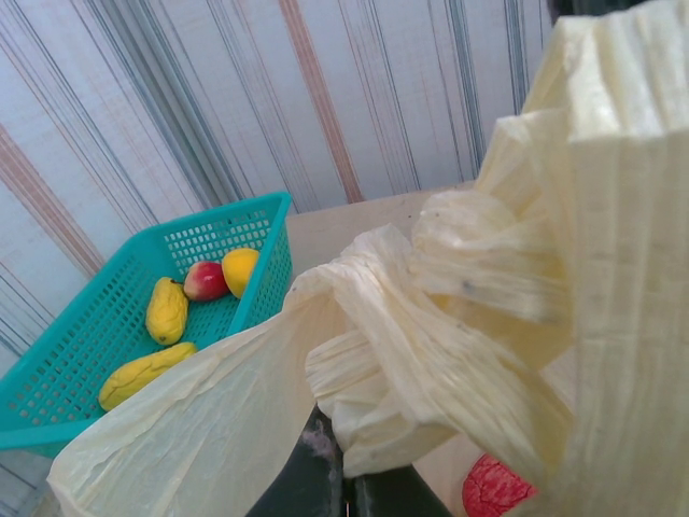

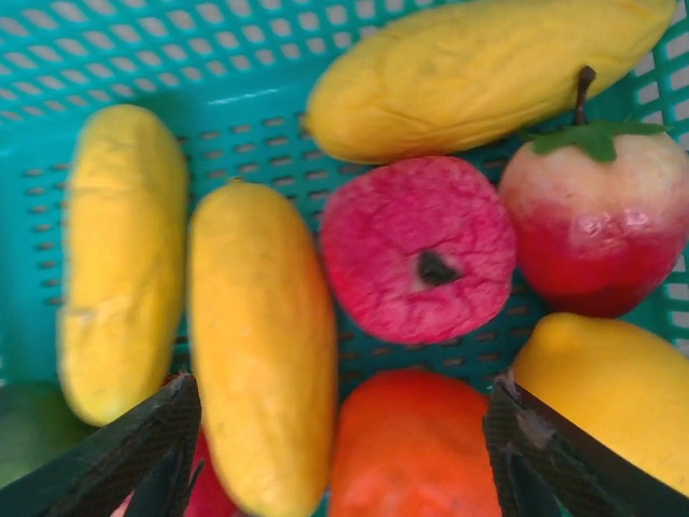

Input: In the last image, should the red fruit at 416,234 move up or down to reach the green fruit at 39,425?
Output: down
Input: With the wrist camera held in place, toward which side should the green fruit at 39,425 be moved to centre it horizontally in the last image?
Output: right
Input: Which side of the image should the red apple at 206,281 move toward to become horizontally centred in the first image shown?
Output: right
